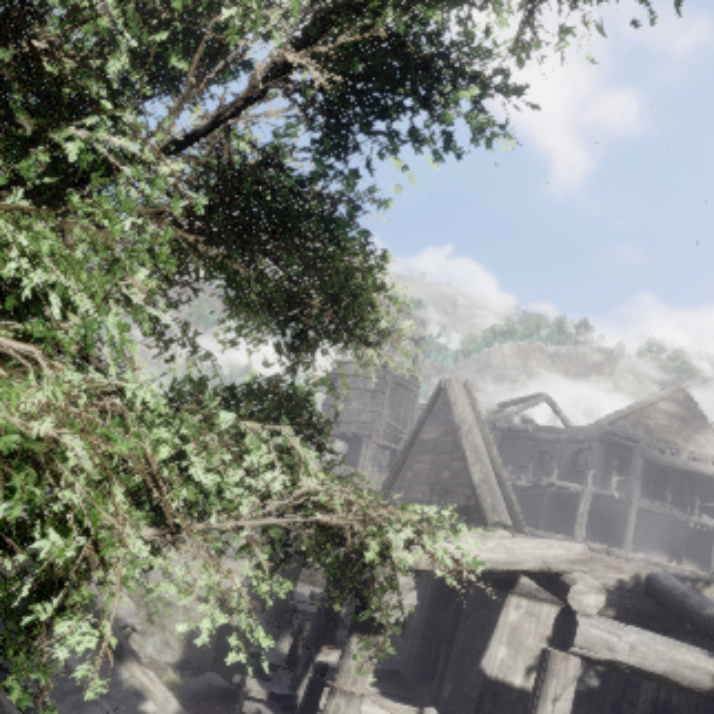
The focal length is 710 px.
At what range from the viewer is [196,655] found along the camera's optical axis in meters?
20.0

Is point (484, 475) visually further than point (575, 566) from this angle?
Yes

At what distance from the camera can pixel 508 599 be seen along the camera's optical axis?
11.3 metres

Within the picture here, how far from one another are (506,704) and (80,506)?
10.4 meters

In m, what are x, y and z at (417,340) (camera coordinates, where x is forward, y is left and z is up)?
(39.95, -2.85, 0.75)

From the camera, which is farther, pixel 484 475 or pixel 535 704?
pixel 484 475

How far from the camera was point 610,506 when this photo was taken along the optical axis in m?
34.7

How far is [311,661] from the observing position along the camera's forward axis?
423 inches

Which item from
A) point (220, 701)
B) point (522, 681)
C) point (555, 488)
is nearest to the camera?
point (522, 681)

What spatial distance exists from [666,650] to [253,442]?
19.5 ft

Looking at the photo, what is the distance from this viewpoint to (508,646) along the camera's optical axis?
439 inches

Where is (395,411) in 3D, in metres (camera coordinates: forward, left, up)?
(38.18, -1.62, -2.99)

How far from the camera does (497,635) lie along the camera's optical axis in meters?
11.1

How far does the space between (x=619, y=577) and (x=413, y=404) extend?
91.4ft

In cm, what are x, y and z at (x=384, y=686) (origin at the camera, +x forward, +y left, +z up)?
(1257, -36, -580)

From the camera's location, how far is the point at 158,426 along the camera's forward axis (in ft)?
19.8

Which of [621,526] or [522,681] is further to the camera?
[621,526]

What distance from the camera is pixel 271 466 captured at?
7374 millimetres

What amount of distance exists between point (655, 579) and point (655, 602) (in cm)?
37

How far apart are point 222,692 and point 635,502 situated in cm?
2075

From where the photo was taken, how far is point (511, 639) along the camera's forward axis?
440 inches

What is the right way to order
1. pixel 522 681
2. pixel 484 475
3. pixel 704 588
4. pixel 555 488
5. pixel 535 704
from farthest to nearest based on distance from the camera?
pixel 555 488
pixel 484 475
pixel 704 588
pixel 522 681
pixel 535 704

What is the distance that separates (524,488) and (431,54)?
1261 inches
